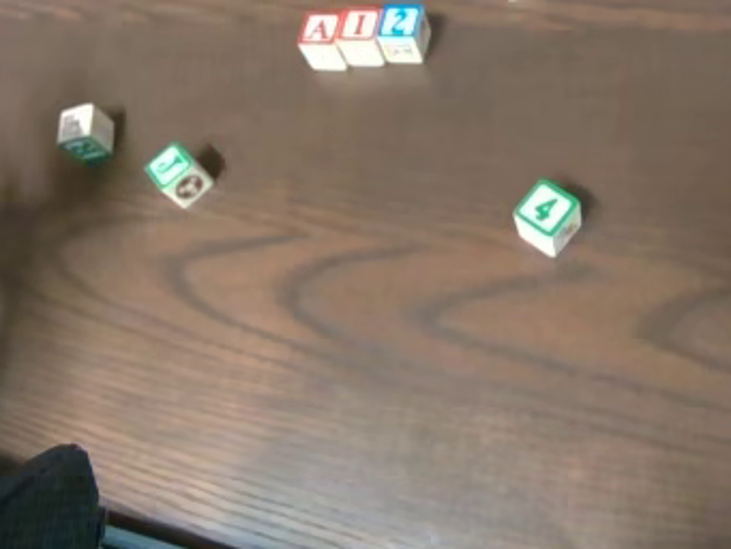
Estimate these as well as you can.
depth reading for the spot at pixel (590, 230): 42.2 centimetres
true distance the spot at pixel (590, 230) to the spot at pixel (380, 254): 13.6 centimetres
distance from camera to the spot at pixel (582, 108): 45.3 centimetres
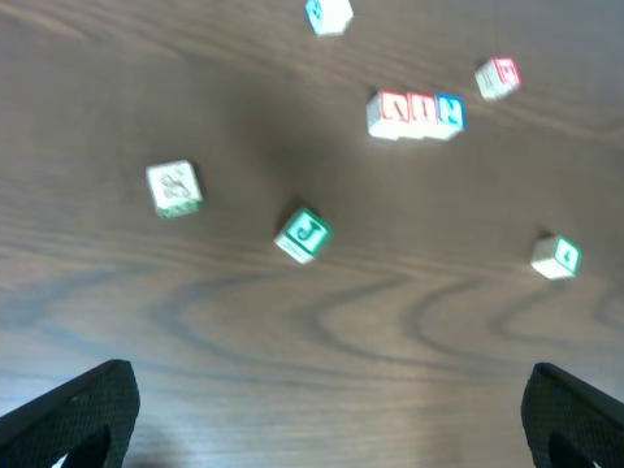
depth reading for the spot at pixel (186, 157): 34.5 centimetres
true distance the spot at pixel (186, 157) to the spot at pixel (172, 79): 7.0 centimetres
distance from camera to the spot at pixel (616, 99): 53.5 centimetres
